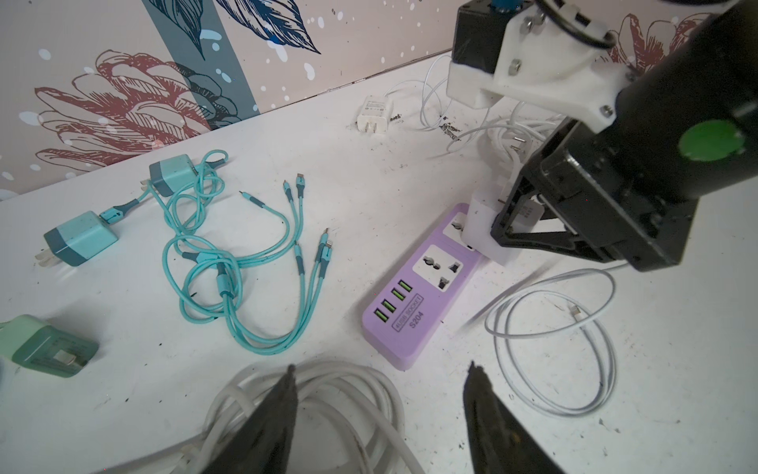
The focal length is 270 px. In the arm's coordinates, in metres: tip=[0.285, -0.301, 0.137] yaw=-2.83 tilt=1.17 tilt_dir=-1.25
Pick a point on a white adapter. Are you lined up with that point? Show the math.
White adapter: pixel (375, 114)
Spot straight below the gripper: (380, 425)
Error right in the image ≈ -0.001 m
Error up in the image ≈ 0.359 m
Image right, in the arm's axes = (cos(yaw), sin(yaw)) = (cos(-2.83), sin(-2.83)) = (-0.952, -0.307)
Image up, in the arm's axes = (-sin(yaw), cos(yaw)) = (0.307, -0.952)
Move = error right · image right + error up · image up = -0.001 · (-0.952, -0.307) + 0.359 · (0.307, -0.952) = (0.111, -0.341) m
New position = tip + move = (0.285, -0.301) + (0.111, -0.341) = (0.396, -0.642) m
Distance to move = √(0.111² + (-0.341)²) = 0.359 m
Lined up (within 0.02 m)? 0.359 ≥ 0.02, so no
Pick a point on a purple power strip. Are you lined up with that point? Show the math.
Purple power strip: pixel (406, 310)
Spot straight below the gripper: (380, 425)
Error right in the image ≈ 0.023 m
Error up in the image ≈ 0.070 m
Image right, in the arm's axes = (cos(yaw), sin(yaw)) = (cos(-2.83), sin(-2.83)) = (-0.952, -0.307)
Image up, in the arm's axes = (-sin(yaw), cos(yaw)) = (0.307, -0.952)
Move = error right · image right + error up · image up = 0.023 · (-0.952, -0.307) + 0.070 · (0.307, -0.952) = (0.000, -0.074) m
New position = tip + move = (0.285, -0.301) + (0.000, -0.074) = (0.285, -0.375) m
Distance to move = √(0.000² + (-0.074)²) = 0.074 m
Lined up (within 0.02 m)? 0.074 ≥ 0.02, so no
